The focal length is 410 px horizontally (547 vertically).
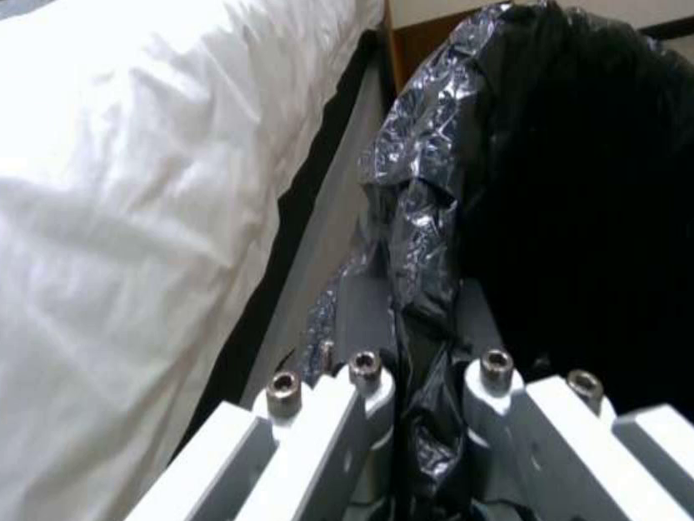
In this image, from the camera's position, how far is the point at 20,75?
0.32 metres

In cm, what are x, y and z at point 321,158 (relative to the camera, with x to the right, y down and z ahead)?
(-5.6, -16.8, 90.1)

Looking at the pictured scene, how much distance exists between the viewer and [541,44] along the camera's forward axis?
0.13 meters

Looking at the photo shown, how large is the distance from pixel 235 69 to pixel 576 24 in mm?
416

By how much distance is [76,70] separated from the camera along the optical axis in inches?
13.35

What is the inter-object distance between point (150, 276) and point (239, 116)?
0.20 m

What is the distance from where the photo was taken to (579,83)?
0.481 feet

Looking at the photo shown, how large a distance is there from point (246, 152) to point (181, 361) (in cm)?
20.3

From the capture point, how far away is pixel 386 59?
1423 mm

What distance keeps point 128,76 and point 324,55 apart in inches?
18.02

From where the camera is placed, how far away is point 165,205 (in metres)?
0.36

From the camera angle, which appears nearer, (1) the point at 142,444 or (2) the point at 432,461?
(2) the point at 432,461

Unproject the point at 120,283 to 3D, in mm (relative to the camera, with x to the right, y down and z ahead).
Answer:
(-167, 13, 306)

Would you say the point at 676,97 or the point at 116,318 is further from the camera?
the point at 116,318

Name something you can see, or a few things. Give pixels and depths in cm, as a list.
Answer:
- pinched black liner (421, 321): 9.6 cm

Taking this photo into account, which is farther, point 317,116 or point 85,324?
point 317,116

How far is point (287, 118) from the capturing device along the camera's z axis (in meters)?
0.60

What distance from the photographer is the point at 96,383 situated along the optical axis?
27.6 cm
